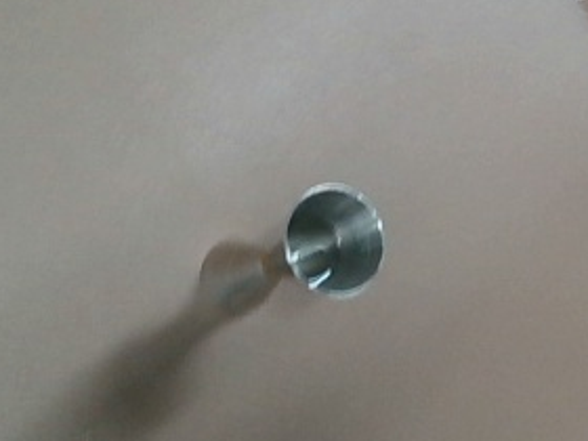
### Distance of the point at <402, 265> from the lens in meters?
0.504 meters

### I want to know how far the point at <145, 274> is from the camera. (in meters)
0.433 meters

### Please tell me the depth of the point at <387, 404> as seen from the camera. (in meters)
0.479 meters

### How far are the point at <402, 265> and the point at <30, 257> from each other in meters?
0.213 meters

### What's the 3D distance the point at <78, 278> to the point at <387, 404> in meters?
0.188 meters

